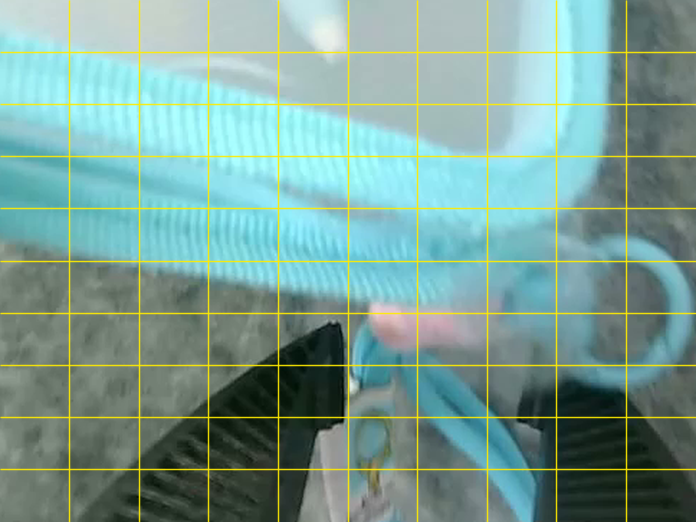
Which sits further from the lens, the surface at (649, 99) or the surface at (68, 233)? The surface at (649, 99)
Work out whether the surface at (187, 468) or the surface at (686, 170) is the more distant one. The surface at (686, 170)
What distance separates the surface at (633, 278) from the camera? 15.5 centimeters
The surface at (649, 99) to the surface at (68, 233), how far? 13.7 centimeters
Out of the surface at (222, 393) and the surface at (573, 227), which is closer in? The surface at (222, 393)
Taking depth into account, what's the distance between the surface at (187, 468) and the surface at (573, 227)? 11.0 centimeters
